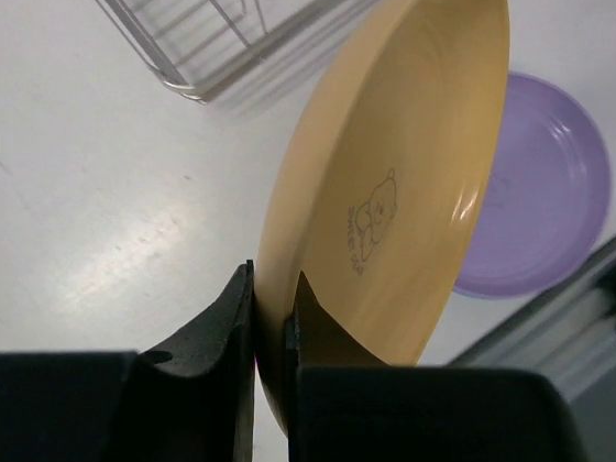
Distance from the spot at 589,122 to the spot at 259,452?
A) 42.0 cm
B) 13.6 cm
C) 23.9 cm
D) 7.7 cm
-> A)
How far do you reckon the spot at 576,341 is from the spot at 553,273?
A) 8.7 cm
B) 2.4 cm
C) 4.5 cm
D) 16.7 cm
-> A)
I want to know how far the spot at 59,103 is from the spot at 52,25.
A) 7.0 cm
B) 4.3 cm
-> A)
How far off is the spot at 553,273 from whoever took this picture?
A) 75.4 cm
B) 39.1 cm
-> B)
